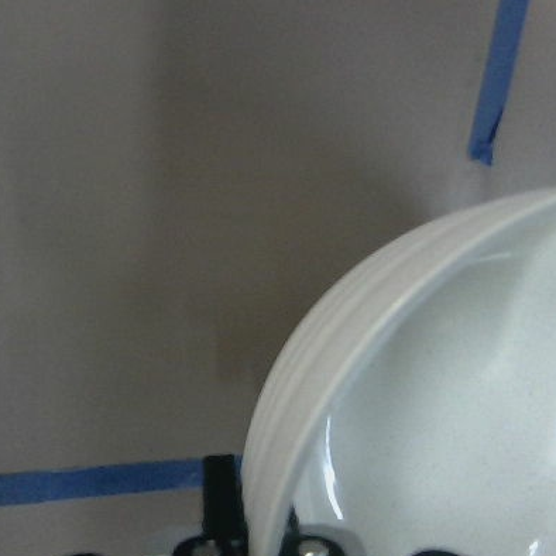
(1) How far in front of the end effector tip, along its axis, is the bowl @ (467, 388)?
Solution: That'd be 3.5 centimeters.
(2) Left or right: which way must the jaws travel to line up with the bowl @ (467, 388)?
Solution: Right, as far as I can tell.
